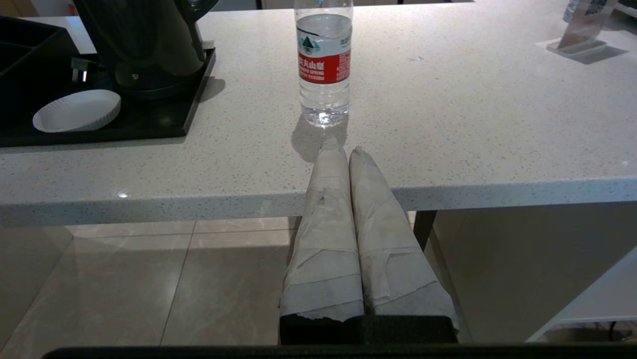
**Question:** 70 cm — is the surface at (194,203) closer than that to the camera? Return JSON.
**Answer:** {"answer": true}

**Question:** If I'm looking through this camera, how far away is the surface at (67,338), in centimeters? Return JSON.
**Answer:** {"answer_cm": 109.1}

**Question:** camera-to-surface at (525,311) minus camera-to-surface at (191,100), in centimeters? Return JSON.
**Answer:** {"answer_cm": 35.1}

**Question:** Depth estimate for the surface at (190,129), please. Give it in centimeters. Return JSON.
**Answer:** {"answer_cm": 38.0}

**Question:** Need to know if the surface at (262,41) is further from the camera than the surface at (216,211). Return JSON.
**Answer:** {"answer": true}

